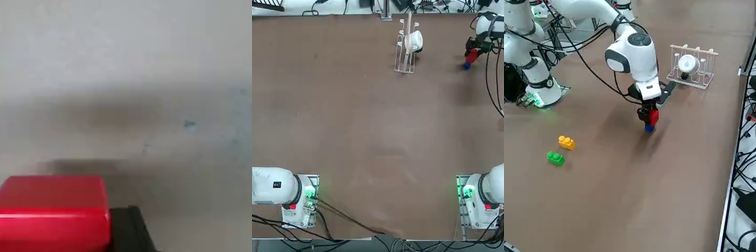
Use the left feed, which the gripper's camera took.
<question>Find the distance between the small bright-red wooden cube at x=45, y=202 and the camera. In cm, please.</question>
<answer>12.6 cm.</answer>
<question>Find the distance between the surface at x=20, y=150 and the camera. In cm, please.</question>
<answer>22.8 cm.</answer>
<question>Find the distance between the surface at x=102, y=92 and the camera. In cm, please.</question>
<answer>22.8 cm.</answer>
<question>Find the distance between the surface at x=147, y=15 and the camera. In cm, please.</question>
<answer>22.4 cm.</answer>
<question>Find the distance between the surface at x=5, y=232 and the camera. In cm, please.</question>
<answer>11.7 cm.</answer>
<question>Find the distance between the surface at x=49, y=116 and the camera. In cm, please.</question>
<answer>22.7 cm.</answer>
